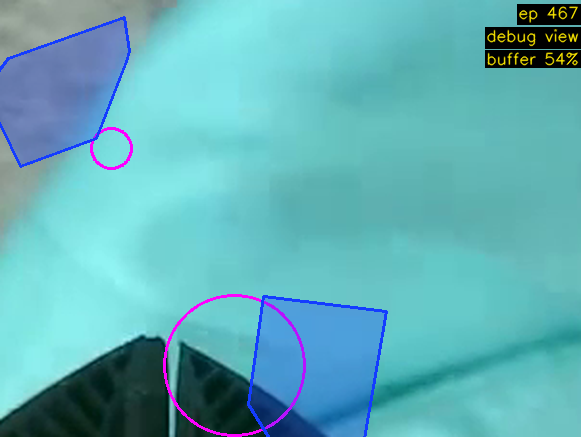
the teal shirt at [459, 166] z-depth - 15.1 centimetres
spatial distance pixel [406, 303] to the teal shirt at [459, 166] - 2.8 centimetres
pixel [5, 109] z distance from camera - 15.8 centimetres
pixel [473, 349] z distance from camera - 16.6 centimetres
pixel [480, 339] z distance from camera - 16.5 centimetres
